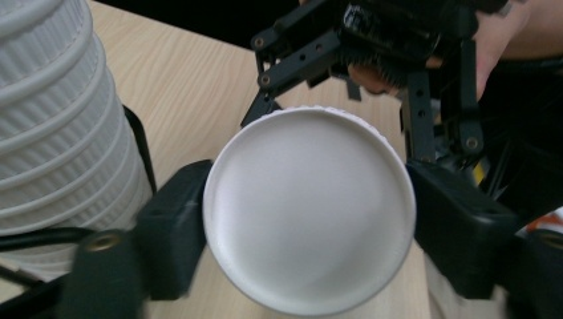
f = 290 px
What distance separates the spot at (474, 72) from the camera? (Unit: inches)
Approximately 5.5 in.
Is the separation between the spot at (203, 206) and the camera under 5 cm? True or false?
False.
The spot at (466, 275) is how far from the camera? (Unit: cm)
Approximately 6.9 cm.
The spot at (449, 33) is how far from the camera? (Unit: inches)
Approximately 5.4 in.
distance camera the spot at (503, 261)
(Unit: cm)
Approximately 6.6 cm.
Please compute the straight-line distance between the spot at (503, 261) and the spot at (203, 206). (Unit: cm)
Approximately 7.6 cm.
